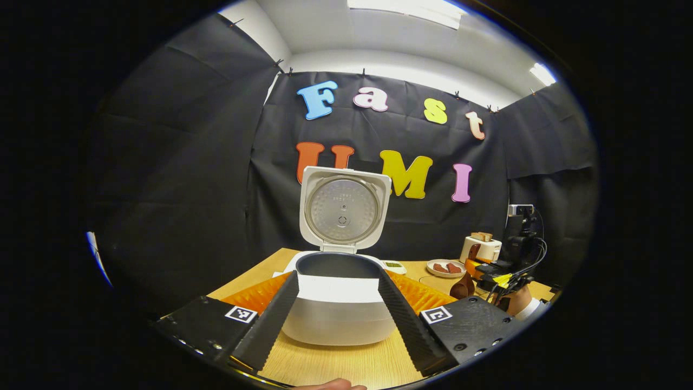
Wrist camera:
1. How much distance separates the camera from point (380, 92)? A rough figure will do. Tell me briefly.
The scene depth at point (380, 92) is 90 centimetres.
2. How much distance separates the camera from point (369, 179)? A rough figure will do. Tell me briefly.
The scene depth at point (369, 179) is 42 centimetres.
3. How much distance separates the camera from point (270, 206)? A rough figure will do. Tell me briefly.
The scene depth at point (270, 206) is 87 centimetres.
